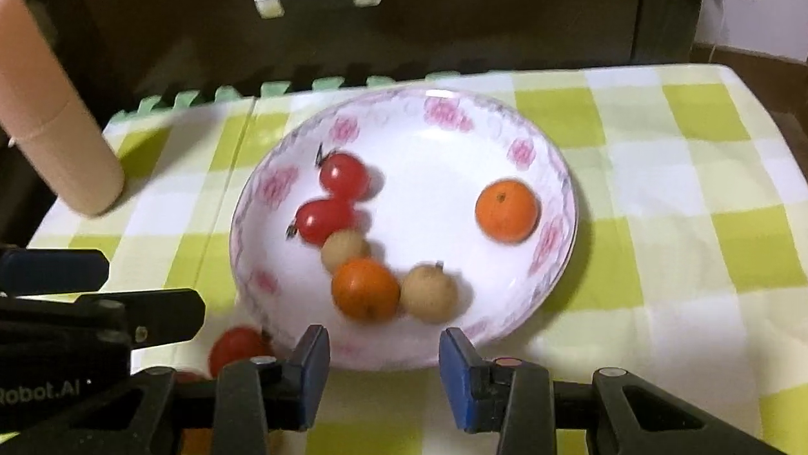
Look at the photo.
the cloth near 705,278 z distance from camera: 0.215 metres
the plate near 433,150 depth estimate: 0.294 metres
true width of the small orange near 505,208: 0.033 metres
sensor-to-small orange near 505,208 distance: 0.233 metres
